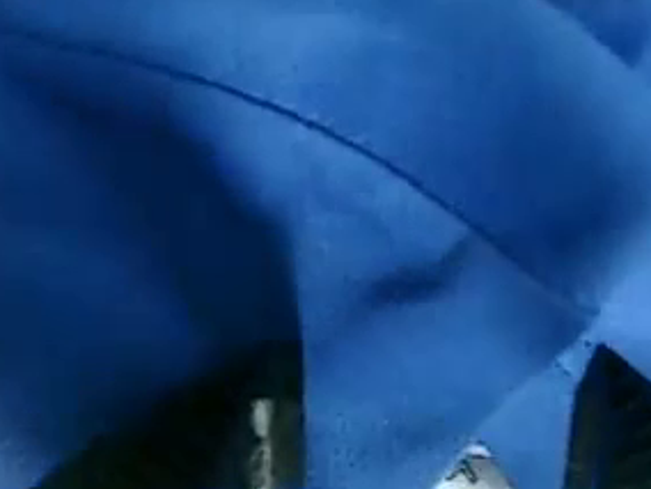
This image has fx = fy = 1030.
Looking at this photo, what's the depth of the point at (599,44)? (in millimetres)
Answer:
119 millimetres
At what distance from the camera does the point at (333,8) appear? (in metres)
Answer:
0.119 metres
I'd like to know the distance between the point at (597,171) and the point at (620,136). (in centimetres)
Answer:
0.5 centimetres
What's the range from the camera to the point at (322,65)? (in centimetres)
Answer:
12.3 centimetres
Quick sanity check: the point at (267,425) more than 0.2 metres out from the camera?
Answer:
No
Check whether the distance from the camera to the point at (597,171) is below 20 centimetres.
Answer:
Yes
